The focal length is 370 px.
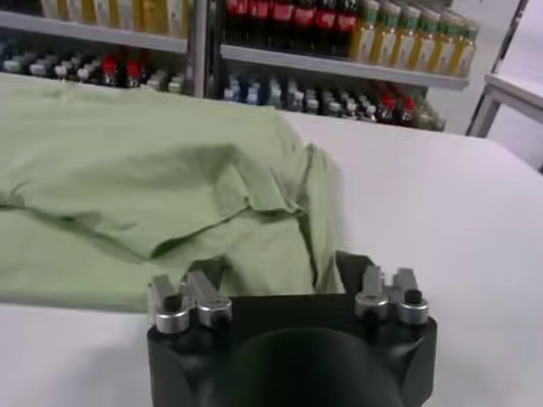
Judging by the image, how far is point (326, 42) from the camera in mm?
1223

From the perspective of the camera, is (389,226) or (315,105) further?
(315,105)

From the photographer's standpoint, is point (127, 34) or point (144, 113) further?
point (127, 34)

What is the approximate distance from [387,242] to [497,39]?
1228mm

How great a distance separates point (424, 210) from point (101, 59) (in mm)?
1398

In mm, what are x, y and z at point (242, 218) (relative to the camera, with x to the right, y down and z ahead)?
(-20, 11, 268)

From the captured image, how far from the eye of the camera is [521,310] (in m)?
0.22

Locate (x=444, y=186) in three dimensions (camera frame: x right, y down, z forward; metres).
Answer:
(0.175, -0.017, 0.362)

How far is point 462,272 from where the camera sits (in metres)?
0.25

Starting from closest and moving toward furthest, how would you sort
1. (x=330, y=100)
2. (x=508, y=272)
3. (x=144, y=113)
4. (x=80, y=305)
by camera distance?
1. (x=80, y=305)
2. (x=508, y=272)
3. (x=144, y=113)
4. (x=330, y=100)

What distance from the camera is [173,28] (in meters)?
1.17

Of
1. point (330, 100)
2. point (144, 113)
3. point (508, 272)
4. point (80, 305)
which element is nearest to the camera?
point (80, 305)

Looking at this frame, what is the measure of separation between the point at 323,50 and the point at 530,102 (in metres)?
0.64

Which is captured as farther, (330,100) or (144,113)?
(330,100)

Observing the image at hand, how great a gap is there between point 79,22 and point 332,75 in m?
0.88

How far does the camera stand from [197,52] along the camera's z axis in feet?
3.59

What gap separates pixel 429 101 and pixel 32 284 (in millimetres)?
1725

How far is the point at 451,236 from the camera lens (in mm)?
288

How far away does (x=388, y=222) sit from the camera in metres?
0.29

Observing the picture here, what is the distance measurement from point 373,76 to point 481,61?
39.9 cm

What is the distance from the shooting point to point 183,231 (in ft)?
0.87

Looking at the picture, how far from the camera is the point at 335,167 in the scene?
364mm

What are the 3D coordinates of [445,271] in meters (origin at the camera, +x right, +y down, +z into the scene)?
(0.121, 0.048, 0.248)
